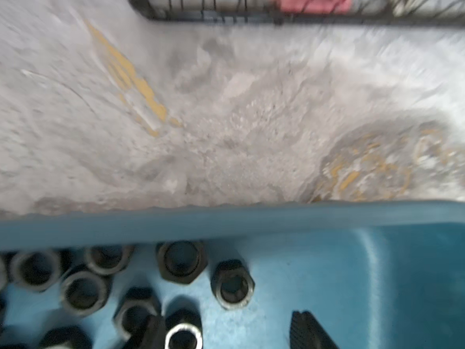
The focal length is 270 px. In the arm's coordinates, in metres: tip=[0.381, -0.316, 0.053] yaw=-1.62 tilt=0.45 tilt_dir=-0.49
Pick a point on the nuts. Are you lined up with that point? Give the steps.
Nuts: at (181, 341)
Spot straight below the gripper: (218, 292)
Gap right in the picture ≈ -0.016 m
Gap up in the picture ≈ -0.022 m
Picture right, in the arm's axes = (cos(yaw), sin(yaw)) = (cos(-1.62), sin(-1.62)) = (-0.049, -0.999)
Picture up, in the arm's axes = (-sin(yaw), cos(yaw)) = (0.999, -0.049)
Move = gap right · picture right + gap up · picture up = -0.016 · (-0.049, -0.999) + (-0.022) · (0.999, -0.049) = (-0.021, 0.017) m
Target = tip + move = (0.381, -0.316) + (-0.021, 0.017) = (0.360, -0.299) m
Length of the move = √((-0.021)² + 0.017²) = 0.027 m
Lined up (within 0.02 m)? 0.027 ≥ 0.02, so no
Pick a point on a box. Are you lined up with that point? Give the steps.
Box: at (430, 298)
Spot straight below the gripper: (218, 292)
Gap right in the picture ≈ 0.085 m
Gap up in the picture ≈ 0.000 m
Picture right, in the arm's axes = (cos(yaw), sin(yaw)) = (cos(-1.62), sin(-1.62)) = (-0.049, -0.999)
Picture up, in the arm's axes = (-sin(yaw), cos(yaw)) = (0.999, -0.049)
Move = gap right · picture right + gap up · picture up = 0.085 · (-0.049, -0.999) + 0.000 · (0.999, -0.049) = (-0.004, -0.085) m
Target = tip + move = (0.381, -0.316) + (-0.004, -0.085) = (0.377, -0.401) m
Length of the move = √((-0.004)² + (-0.085)²) = 0.085 m
Lined up (within 0.02 m)? 0.085 ≥ 0.02, so no
